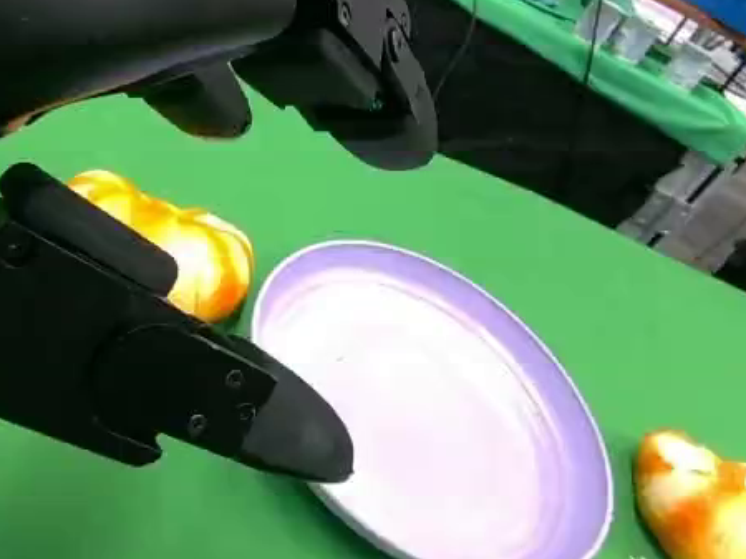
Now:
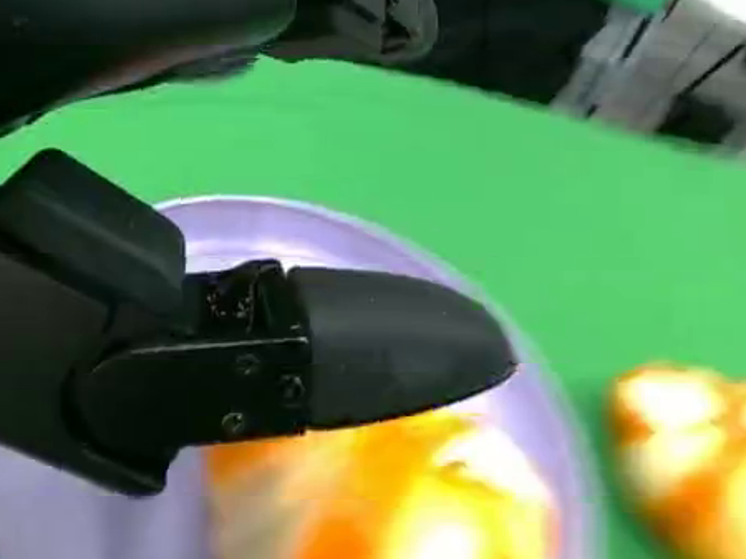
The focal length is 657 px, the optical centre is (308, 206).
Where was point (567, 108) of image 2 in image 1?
[631, 231]
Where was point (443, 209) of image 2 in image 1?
[527, 291]
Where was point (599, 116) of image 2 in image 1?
[661, 246]
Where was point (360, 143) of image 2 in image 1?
[468, 228]
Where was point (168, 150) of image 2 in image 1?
[332, 205]
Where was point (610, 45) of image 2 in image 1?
[680, 187]
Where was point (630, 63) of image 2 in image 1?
[697, 206]
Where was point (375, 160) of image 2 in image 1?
[479, 243]
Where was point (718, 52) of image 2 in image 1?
out of view
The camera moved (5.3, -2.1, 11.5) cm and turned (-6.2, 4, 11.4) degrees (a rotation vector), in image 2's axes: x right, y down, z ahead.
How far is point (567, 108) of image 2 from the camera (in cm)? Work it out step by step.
Same point in image 1: (631, 231)
Lens distortion: small
With the camera's turn undone = (631, 231) rotated by (6.2, -4, -11.4) degrees = (570, 102)
Parallax in y = 102 − 108 = -6 px, too small to triangulate
Depth ≈ 91.4 cm
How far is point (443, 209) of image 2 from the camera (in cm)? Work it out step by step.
Same point in image 1: (527, 291)
Lens distortion: small
With the camera's turn undone = (527, 291) rotated by (6.2, -4, -11.4) degrees = (482, 180)
Parallax in x = 482 − 443 = 39 px
Pixels from centre = 482 − 308 = 174 px
Depth = (focal length × move right − pixels from centre × move ahead) / parallax = (657 × 5.3 − 174 × 11.5) / 39 = (3482.1 − 2001) / 39 = 1481.1 / 39 = 38.0 cm
